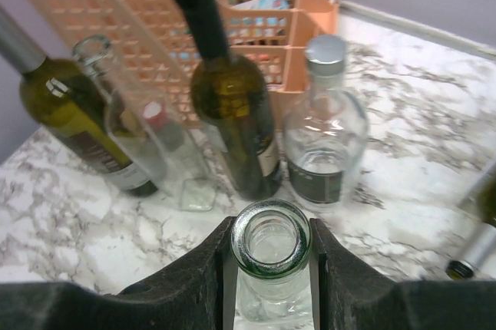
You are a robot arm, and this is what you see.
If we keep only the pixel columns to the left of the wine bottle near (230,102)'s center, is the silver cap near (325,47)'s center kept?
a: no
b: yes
a
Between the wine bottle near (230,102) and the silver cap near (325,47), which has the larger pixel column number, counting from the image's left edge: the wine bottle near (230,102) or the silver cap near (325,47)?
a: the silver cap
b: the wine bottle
a
